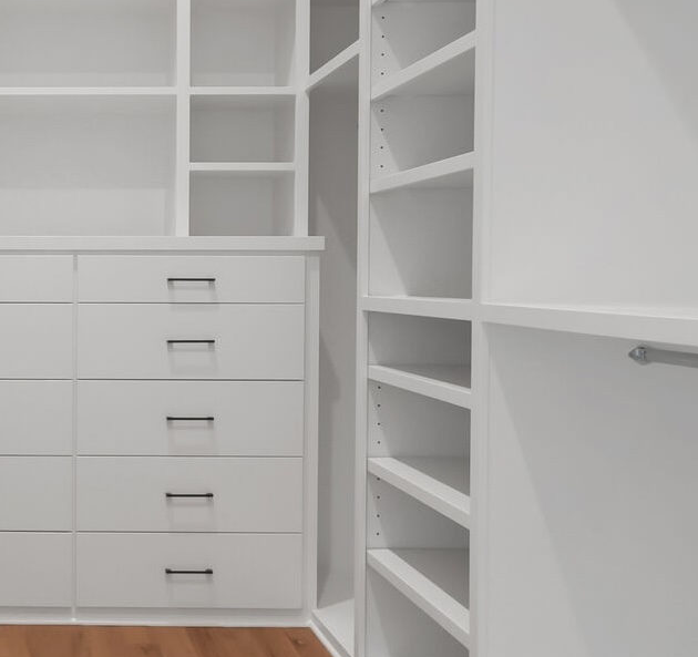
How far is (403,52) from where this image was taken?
2281mm

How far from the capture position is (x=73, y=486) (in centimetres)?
277

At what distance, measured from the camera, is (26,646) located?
8.56 ft

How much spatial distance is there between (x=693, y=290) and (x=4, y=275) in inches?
65.5

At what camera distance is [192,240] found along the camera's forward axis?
2.72m

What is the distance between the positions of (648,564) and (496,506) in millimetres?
223

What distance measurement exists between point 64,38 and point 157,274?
2.76 ft

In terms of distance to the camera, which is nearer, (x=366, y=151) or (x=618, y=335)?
(x=618, y=335)

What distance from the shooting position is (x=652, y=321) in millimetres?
1226

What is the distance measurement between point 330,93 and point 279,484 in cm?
105

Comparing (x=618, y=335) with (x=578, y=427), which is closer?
(x=618, y=335)

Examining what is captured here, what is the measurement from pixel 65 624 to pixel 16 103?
1.31 m

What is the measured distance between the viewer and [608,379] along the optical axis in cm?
167

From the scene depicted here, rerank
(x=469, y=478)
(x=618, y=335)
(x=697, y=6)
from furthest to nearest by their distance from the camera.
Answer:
1. (x=469, y=478)
2. (x=697, y=6)
3. (x=618, y=335)

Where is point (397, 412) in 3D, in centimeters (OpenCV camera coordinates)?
(10, 17, 240)

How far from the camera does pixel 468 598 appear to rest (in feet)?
6.50

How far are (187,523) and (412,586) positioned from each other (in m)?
0.85

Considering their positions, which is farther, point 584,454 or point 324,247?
point 324,247

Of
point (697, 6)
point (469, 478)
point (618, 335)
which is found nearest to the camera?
point (618, 335)

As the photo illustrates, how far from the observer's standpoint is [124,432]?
2759mm

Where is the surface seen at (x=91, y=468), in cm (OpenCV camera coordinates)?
(-60, 32, 276)

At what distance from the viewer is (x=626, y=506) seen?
5.52 ft

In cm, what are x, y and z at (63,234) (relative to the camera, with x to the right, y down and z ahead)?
(-75, -25, 303)
